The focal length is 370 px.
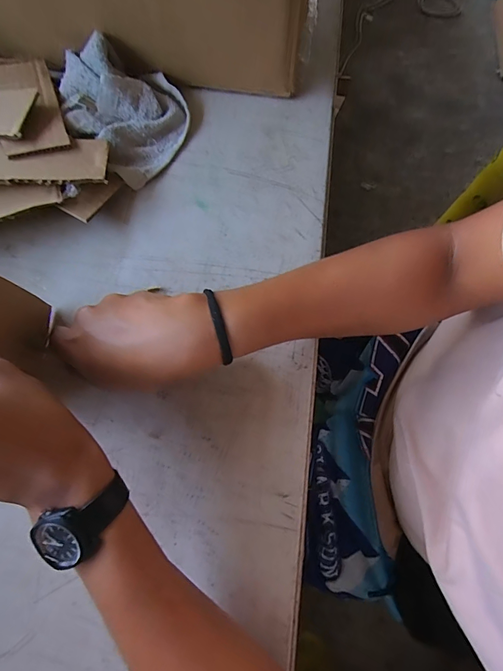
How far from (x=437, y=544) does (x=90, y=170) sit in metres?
0.439

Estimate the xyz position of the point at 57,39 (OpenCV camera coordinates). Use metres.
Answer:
(-0.194, -0.297, 0.374)

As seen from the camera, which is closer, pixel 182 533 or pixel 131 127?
pixel 182 533

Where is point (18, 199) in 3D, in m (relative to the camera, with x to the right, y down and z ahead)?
(-0.209, -0.122, 0.335)

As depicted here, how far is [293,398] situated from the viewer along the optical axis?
0.317 m

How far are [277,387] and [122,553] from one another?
16.8 cm

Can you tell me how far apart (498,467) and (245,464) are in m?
0.173

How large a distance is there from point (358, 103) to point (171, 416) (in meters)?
1.483

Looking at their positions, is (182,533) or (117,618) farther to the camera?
(182,533)

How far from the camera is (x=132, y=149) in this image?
1.249 feet

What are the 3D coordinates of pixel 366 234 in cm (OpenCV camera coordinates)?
(39.2, -34.4, 127.3)

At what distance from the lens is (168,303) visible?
0.250m

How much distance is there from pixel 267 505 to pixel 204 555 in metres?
0.060

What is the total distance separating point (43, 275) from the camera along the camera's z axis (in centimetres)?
35.2

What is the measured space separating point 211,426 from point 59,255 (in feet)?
0.719

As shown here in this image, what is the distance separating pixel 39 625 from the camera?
277 millimetres

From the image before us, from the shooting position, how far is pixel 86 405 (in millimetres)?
315

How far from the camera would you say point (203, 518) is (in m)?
0.292

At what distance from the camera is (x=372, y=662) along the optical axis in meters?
0.860

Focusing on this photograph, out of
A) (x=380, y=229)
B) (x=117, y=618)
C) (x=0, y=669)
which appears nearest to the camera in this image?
(x=117, y=618)

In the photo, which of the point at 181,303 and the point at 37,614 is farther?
the point at 37,614

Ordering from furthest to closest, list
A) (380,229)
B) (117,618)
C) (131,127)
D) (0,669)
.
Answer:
(380,229) → (131,127) → (0,669) → (117,618)

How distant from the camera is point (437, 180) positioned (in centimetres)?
127.3
